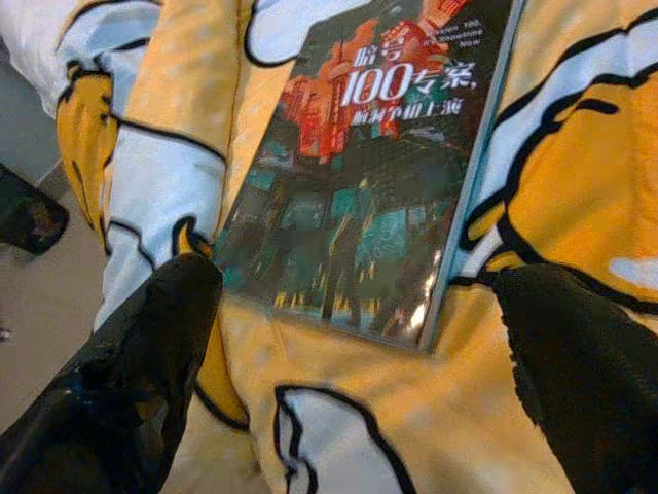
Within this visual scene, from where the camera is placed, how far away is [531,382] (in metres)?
0.09

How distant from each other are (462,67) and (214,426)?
0.23 meters

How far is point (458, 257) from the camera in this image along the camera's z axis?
168 millimetres

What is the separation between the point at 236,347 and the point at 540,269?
16.9cm

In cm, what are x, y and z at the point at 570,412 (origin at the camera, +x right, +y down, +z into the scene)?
(4.2, 2.9, 7.3)

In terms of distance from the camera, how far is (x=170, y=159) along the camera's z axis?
0.863 feet

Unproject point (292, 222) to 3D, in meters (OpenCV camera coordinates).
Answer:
(-0.019, -0.011, 0.221)

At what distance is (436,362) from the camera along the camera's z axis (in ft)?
0.51

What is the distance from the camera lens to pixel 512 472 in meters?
0.13

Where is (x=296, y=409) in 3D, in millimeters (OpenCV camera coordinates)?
(-14, 75, 192)

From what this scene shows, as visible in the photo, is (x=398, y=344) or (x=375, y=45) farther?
(x=375, y=45)

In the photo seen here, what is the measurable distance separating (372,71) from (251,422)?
0.656 ft

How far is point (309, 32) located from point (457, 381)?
0.24m

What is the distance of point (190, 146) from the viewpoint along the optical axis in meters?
0.27

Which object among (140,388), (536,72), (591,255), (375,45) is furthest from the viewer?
(375,45)

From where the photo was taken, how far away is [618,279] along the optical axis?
0.14 meters

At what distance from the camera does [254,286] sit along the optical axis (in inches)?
8.53

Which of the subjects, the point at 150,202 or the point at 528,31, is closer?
the point at 528,31

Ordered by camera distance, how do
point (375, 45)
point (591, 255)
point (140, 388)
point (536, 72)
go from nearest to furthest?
point (140, 388), point (591, 255), point (536, 72), point (375, 45)

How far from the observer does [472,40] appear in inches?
7.93

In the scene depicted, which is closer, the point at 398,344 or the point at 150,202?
the point at 398,344

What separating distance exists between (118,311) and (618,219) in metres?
0.16

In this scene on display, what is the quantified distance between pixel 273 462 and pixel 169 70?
0.843 feet
